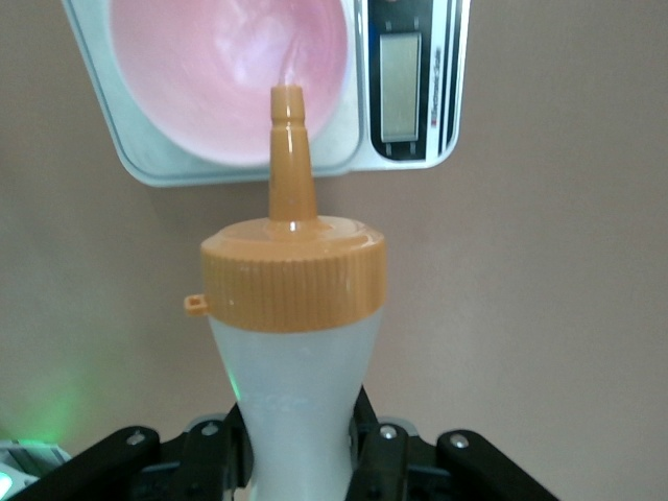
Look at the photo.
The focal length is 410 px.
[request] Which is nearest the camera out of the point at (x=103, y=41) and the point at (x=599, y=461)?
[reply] point at (x=103, y=41)
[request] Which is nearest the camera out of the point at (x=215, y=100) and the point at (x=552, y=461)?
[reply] point at (x=215, y=100)
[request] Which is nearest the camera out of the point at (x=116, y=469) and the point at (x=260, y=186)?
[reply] point at (x=116, y=469)
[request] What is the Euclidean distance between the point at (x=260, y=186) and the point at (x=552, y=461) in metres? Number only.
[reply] 0.420
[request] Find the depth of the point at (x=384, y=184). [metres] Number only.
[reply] 0.275
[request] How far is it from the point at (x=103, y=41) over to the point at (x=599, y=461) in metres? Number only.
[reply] 0.563
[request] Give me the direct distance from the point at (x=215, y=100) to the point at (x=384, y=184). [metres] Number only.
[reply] 0.120
